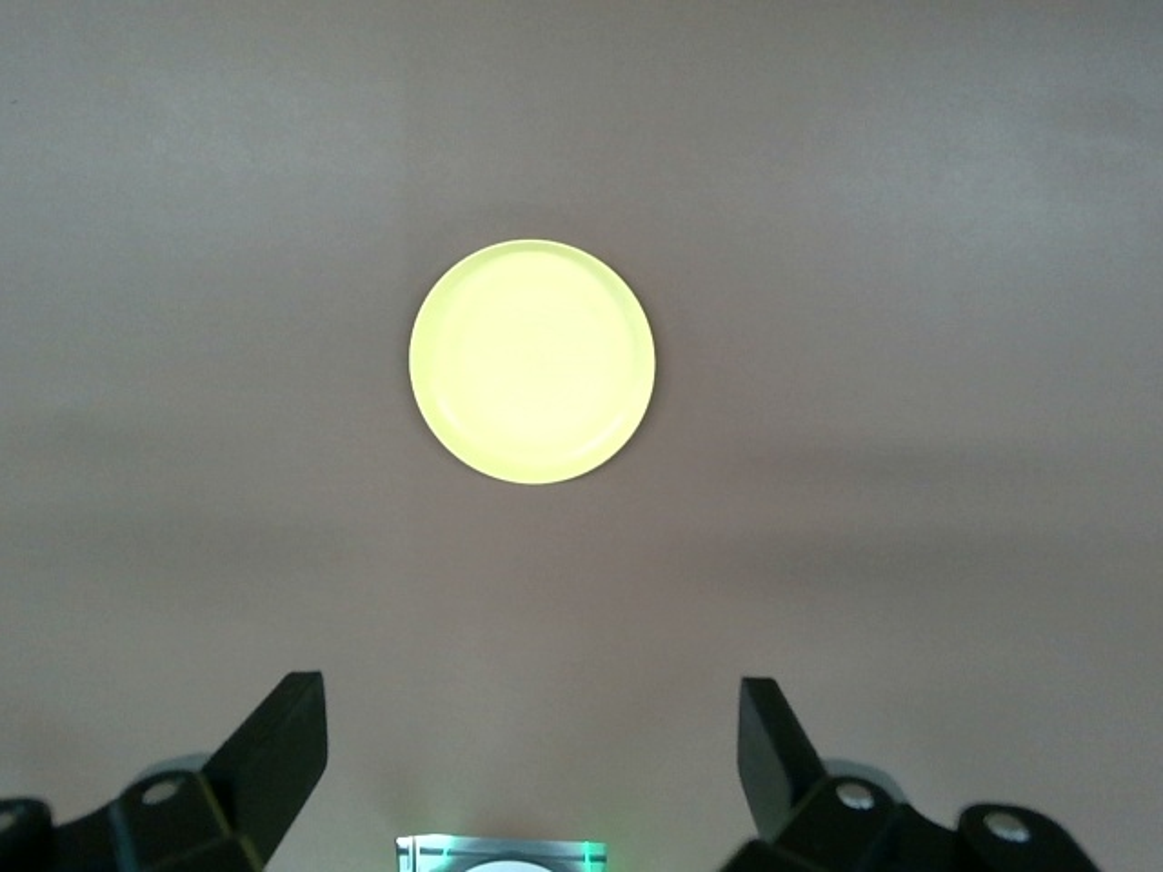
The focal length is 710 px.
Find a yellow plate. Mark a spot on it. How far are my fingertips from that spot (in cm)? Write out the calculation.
Where the fingertips would meet: pixel (539, 694), depth ≈ 16.4 cm
Yellow plate: pixel (531, 362), depth ≈ 54.5 cm
Forward = object depth − fingertip depth = 54.5 − 16.4 = 38.1 cm
Right of the fingertips ≈ -3.1 cm
Down from the fingertips ≈ -11.9 cm
Total distance = √(forward² + right² + down²) = √(38.1² + (-3.1)² + (-11.9)²) = 40.0 cm
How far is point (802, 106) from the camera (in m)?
0.508
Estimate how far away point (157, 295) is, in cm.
53.8
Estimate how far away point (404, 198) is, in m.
0.522
